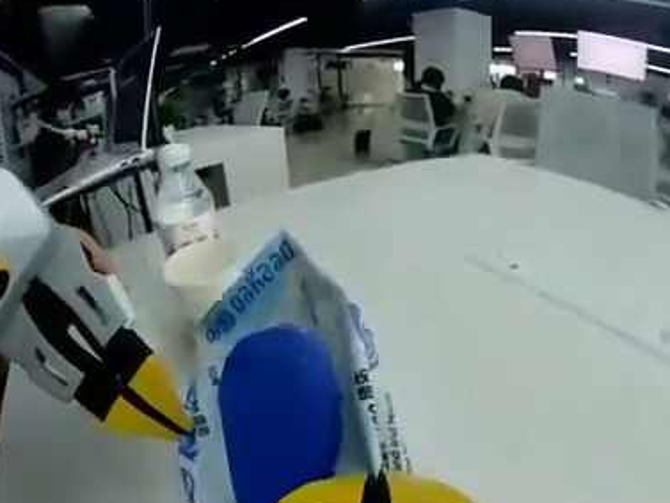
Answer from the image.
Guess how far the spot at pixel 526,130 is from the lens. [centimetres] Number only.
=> 247.1
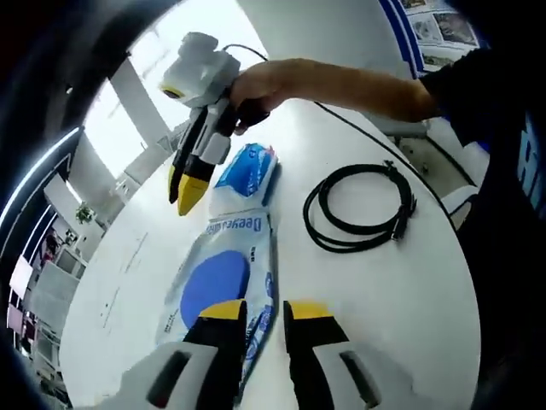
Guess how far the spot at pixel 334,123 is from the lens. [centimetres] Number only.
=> 40.0
